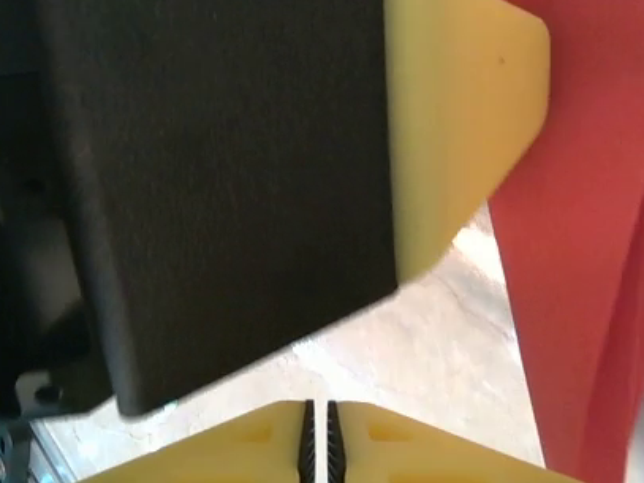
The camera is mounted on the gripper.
If you stretched a string from the spot at pixel [410, 339] straight to the spot at pixel [494, 382], how long would it be, in centimeters?
=> 1.9 centimetres
Quick one: depth of the spot at pixel [410, 339], in centimeters?
=> 12.6 centimetres
At what distance from the camera does the spot at pixel [499, 376] appear, in centimeters?
=> 11.4 centimetres
Find the real distance, not the image one, between the spot at pixel [499, 376] and the spot at pixel [496, 469]. In centimeters, please.
=> 4.6 centimetres
